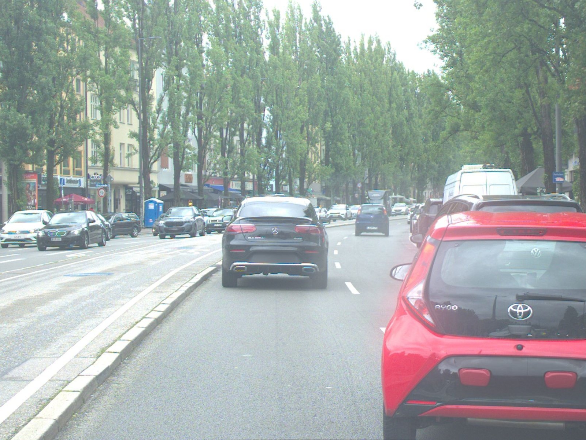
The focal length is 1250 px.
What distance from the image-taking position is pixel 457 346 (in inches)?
277

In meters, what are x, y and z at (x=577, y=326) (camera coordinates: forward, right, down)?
(6.87, 1.56, 0.58)

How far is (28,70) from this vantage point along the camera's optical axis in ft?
240

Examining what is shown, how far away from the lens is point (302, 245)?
21.0 meters

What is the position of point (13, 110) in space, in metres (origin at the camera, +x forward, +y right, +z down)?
(72.56, -16.15, -6.27)

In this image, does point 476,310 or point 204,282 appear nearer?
point 476,310

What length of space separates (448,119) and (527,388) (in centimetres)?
7041

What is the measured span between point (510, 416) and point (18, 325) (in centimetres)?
859

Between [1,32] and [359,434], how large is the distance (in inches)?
2707

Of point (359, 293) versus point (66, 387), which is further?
point (359, 293)

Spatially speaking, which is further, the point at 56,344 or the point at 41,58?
the point at 41,58

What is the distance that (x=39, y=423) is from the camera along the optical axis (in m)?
8.10

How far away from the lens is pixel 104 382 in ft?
32.7

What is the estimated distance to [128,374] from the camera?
11.1 m

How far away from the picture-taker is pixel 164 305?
17042 mm

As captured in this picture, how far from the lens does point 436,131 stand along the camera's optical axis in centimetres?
7684

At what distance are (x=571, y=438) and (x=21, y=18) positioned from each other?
68.2 meters

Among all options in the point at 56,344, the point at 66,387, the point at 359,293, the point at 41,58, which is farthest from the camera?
the point at 41,58

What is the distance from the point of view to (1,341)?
41.8 feet

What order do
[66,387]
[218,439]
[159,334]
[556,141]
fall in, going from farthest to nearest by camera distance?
[556,141], [159,334], [66,387], [218,439]

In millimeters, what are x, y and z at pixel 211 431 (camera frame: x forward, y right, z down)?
(8394, -546, 1400)

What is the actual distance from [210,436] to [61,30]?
222 ft

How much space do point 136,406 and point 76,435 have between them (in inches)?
50.9
